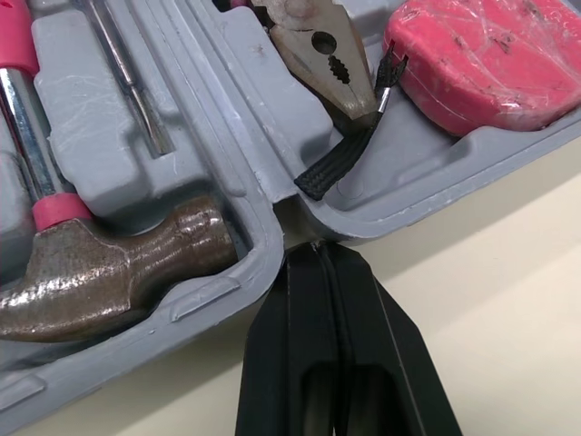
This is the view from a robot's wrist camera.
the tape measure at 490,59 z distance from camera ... 10.1 cm
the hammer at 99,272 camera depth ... 7.8 cm
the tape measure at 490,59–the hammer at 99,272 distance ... 11.8 cm
